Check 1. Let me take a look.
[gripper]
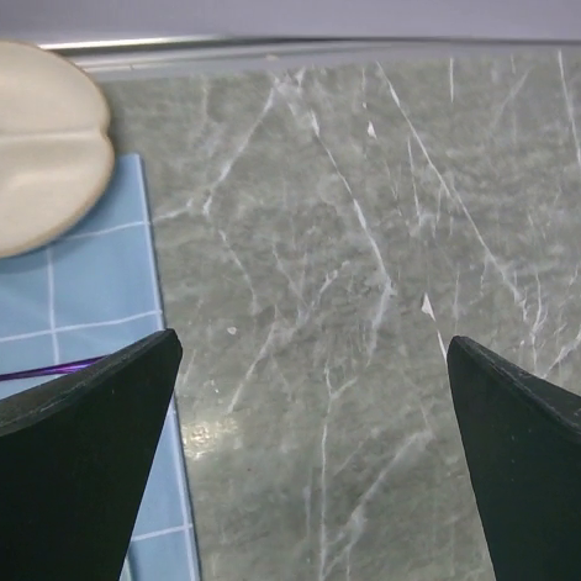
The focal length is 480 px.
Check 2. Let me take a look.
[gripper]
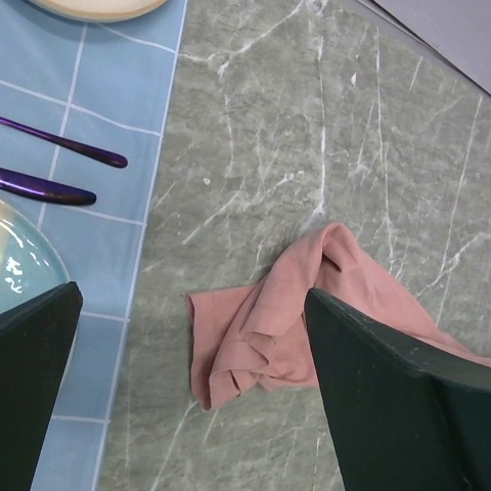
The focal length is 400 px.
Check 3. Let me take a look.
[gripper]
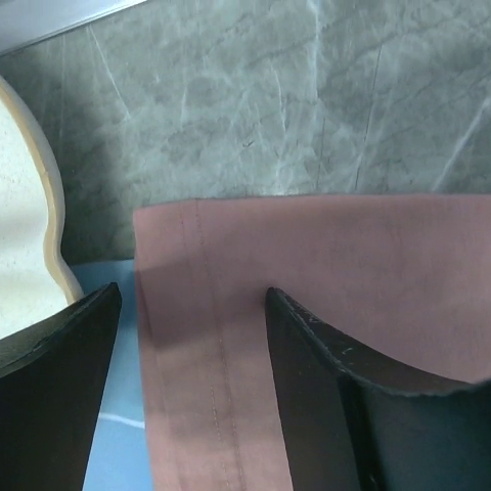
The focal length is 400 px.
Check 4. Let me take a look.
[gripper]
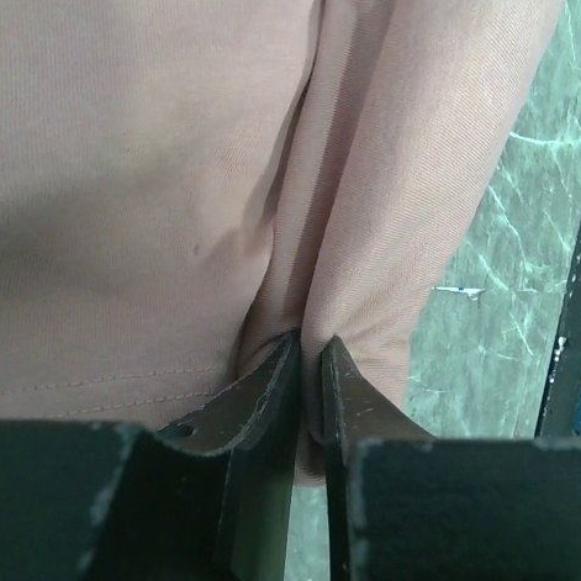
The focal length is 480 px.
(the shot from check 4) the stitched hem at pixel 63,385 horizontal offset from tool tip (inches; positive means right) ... -2.2
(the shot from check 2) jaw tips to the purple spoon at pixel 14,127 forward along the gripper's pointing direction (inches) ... 7.3
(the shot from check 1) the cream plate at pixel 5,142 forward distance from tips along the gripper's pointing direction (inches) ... 10.3
